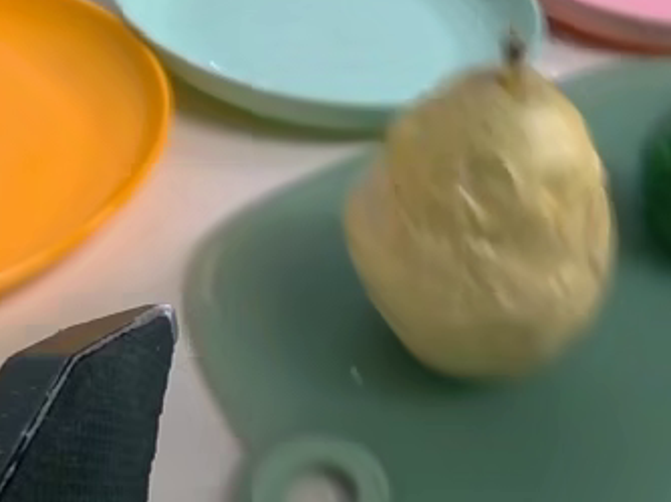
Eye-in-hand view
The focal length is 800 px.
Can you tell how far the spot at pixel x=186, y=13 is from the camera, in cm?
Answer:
35.7
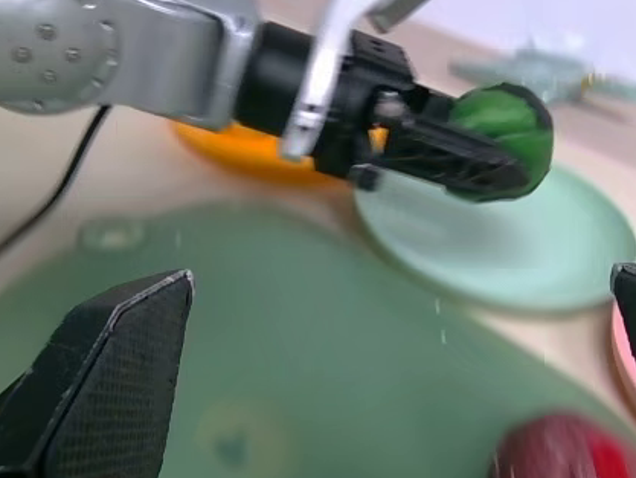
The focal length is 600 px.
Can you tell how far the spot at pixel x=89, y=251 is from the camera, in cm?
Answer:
33.9
